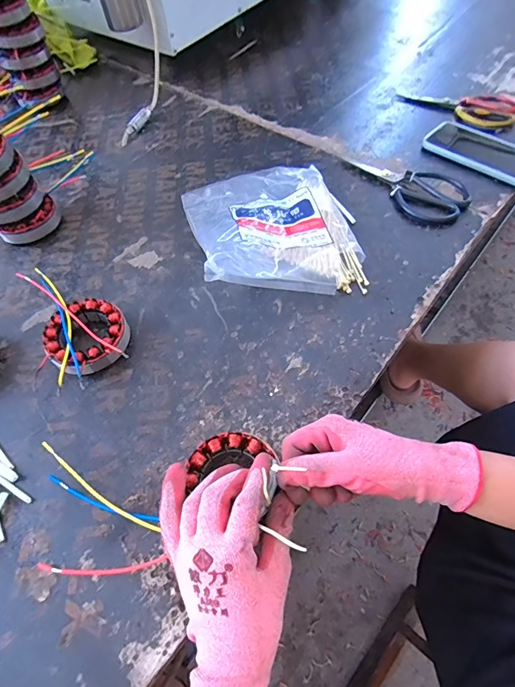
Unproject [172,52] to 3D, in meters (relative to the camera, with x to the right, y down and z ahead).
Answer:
(-0.159, -0.543, 0.724)

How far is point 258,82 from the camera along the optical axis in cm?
75.4

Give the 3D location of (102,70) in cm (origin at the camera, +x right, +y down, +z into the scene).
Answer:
(-32.4, -57.2, 81.4)

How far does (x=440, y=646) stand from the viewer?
41.6cm

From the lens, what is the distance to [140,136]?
26.51 inches

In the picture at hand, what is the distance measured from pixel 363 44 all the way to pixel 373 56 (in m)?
0.056

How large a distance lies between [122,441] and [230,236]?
9.87 inches

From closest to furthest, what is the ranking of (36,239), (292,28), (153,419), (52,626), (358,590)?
(52,626)
(153,419)
(36,239)
(358,590)
(292,28)

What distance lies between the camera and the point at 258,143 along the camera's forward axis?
25.16 inches

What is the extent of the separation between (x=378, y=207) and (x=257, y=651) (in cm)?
51.6

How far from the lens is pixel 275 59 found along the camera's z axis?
2.662 ft

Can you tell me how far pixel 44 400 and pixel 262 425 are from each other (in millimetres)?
234

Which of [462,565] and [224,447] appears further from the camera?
[462,565]

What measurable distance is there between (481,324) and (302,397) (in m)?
0.896

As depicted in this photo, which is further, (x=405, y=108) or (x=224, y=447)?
(x=405, y=108)

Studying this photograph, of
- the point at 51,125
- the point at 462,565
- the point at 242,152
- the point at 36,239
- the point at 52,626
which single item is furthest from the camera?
the point at 51,125

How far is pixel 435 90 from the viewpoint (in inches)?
28.34

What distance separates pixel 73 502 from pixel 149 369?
0.145 metres

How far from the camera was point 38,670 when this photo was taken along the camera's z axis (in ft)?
0.953

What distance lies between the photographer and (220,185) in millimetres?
580

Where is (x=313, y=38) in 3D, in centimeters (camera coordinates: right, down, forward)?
(12.4, -68.3, 86.9)

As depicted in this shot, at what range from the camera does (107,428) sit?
1.282 feet
